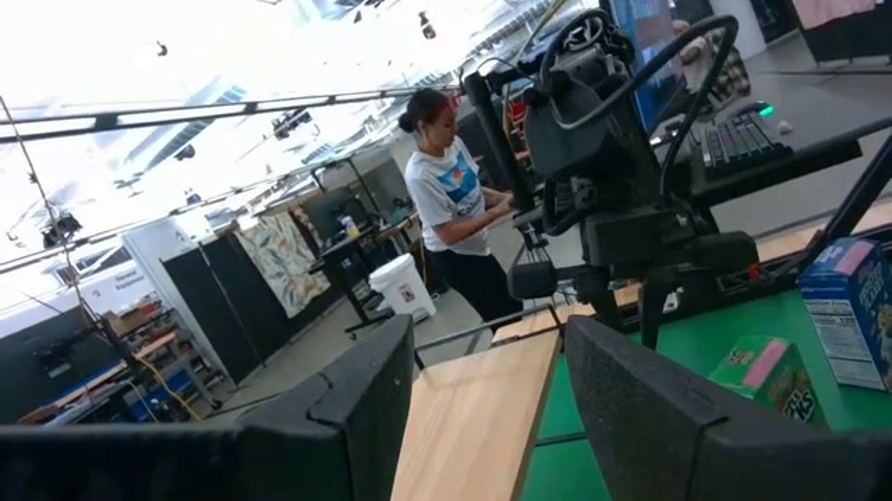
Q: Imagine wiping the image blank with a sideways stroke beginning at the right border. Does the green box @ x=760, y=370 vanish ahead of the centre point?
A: Yes.
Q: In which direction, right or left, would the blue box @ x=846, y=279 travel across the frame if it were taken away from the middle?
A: Right.
